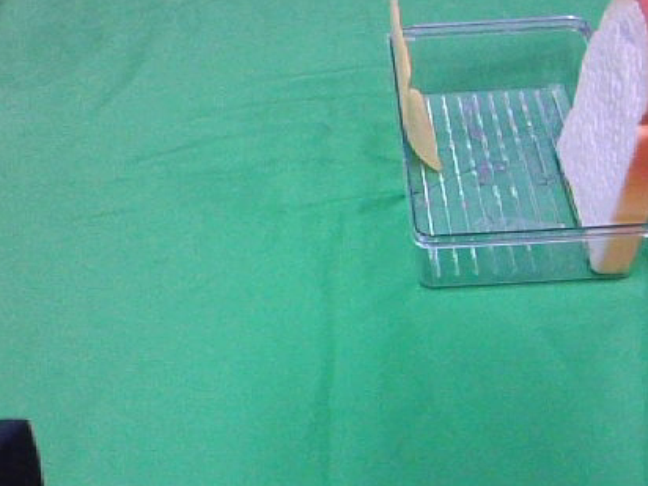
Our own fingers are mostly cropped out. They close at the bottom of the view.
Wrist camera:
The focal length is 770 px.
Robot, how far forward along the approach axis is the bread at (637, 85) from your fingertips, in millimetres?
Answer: 269 mm
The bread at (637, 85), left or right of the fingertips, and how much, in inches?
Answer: 5.5 in to the right
